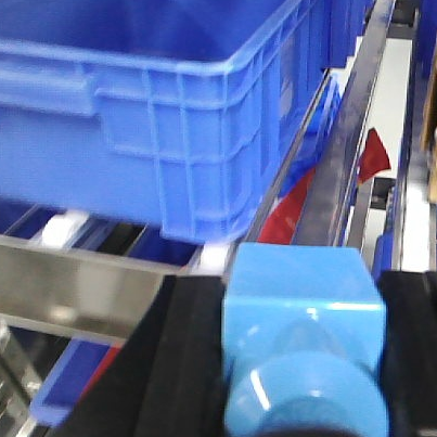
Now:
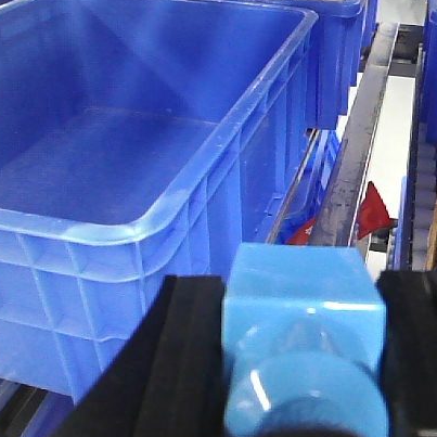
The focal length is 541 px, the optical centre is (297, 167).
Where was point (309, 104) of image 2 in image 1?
[323, 44]
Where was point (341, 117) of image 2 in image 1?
[349, 58]
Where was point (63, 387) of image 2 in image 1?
[157, 217]
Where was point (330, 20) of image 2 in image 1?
out of view
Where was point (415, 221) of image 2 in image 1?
[414, 132]
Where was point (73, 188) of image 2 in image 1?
hidden
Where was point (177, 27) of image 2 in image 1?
out of view
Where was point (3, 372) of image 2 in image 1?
[107, 207]
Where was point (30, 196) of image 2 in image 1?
hidden
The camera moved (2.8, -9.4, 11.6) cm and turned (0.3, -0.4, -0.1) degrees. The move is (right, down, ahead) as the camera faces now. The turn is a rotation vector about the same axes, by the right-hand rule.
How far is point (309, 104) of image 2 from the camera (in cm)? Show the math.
In image 1: (323, 44)
Lens distortion: small
Corrected for the turn = (323, 44) rotated by (-0.3, 0.4, 0.1) degrees = (327, 47)
Disparity in y = 47 - 104 = -57 px
Pixels from centre = 47 - 167 = -120 px
Depth = (focal length * move down - pixels from centre * move ahead) / disparity = (541 * (-9.4) - (-120) * 11.6) / (-57) = (-5085.4 - (-1392)) / (-57) = -3693.4 / (-57) = 64.8 cm
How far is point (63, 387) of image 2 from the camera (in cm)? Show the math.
In image 1: (157, 217)
Lens distortion: small
Corrected for the turn = (157, 217) rotated by (-0.3, 0.4, 0.1) degrees = (161, 220)
Disparity in y = 220 - 387 = -167 px
Pixels from centre = 220 - 167 = 53 px
Depth = (focal length * move down - pixels from centre * move ahead) / disparity = (541 * (-9.4) - 53 * 11.6) / (-167) = (-5085.4 - 614.8) / (-167) = -5700.2 / (-167) = 34.1 cm
